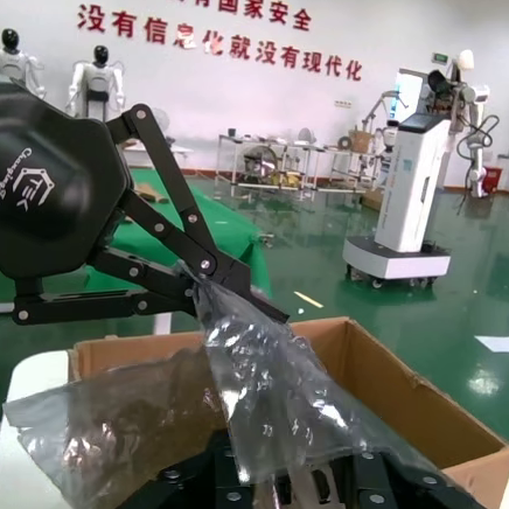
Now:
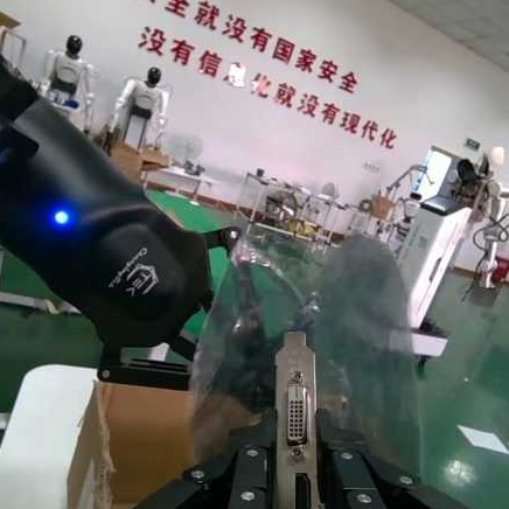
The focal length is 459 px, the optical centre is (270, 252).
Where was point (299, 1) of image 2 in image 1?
out of view
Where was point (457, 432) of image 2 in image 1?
[475, 343]
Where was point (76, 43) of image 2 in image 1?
[12, 37]
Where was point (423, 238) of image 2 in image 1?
[407, 161]
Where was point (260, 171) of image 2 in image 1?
[232, 130]
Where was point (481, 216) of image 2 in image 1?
[461, 126]
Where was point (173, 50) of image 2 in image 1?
[115, 24]
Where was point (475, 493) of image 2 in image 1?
[502, 396]
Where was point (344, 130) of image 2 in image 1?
[308, 71]
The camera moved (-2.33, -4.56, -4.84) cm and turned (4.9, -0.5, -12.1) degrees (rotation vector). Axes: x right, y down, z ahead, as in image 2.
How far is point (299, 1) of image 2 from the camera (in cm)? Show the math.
Match in image 1: out of view, so can't triangulate
Depth by eye ≈ 572.5 cm
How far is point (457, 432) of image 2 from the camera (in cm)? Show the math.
Match in image 1: (475, 343)
Lens distortion: small
With the camera's turn undone = (475, 343) rotated by (-4.9, 0.5, 12.1) degrees = (456, 428)
Disparity in y = 428 - 432 = -4 px, too small to triangulate
Depth by eye ≈ 258.2 cm
